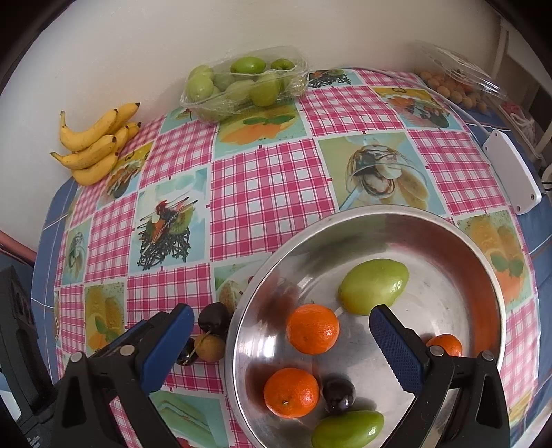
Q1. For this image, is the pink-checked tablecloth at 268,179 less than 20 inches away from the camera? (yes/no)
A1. Yes.

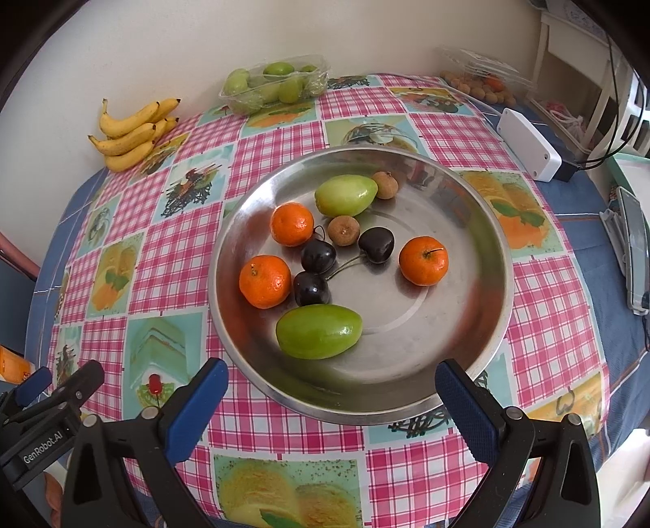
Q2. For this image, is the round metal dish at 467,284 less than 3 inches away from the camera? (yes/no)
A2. No.

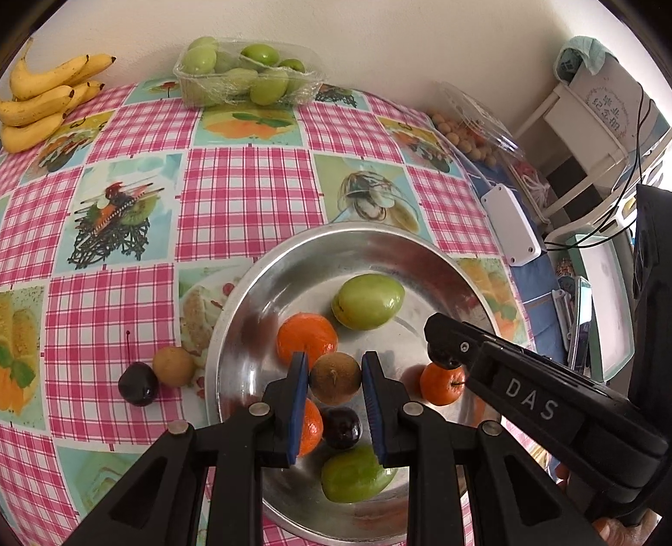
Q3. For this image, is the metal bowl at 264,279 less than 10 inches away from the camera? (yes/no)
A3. Yes.

